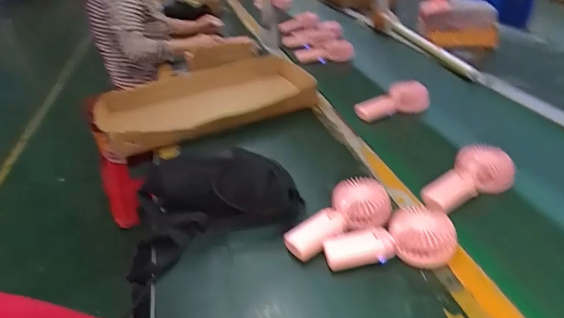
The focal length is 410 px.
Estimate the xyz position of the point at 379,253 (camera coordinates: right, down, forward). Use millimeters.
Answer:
(136, 132, 581)

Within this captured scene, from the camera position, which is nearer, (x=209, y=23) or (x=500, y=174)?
(x=500, y=174)

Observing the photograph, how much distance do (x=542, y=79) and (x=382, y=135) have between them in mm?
462

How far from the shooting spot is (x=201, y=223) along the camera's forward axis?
63.6cm

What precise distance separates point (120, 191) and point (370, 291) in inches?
51.60

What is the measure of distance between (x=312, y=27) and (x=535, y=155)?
35.84 inches

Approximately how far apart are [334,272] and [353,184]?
0.155 metres

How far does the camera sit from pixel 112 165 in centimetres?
156.8

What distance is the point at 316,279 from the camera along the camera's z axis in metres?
0.569

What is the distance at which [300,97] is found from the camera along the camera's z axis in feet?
3.057

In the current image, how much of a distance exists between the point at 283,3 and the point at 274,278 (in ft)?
4.499

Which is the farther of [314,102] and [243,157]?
[314,102]

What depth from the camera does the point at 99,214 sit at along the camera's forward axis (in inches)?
66.09

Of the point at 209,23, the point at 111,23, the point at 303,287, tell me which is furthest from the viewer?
the point at 209,23

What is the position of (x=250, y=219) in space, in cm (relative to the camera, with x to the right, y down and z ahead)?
(-4.8, 9.3, 64.3)

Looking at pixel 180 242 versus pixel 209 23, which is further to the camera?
pixel 209 23

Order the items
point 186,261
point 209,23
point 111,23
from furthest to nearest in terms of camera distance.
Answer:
1. point 209,23
2. point 111,23
3. point 186,261

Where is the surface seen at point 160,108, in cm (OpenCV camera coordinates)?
(-33.9, -14.1, 115.8)

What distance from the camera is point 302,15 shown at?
1582 mm

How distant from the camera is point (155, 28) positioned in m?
1.365

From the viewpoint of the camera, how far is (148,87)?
109.1cm

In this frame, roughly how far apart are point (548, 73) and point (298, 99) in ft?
2.140

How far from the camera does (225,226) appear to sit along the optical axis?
2.104 feet
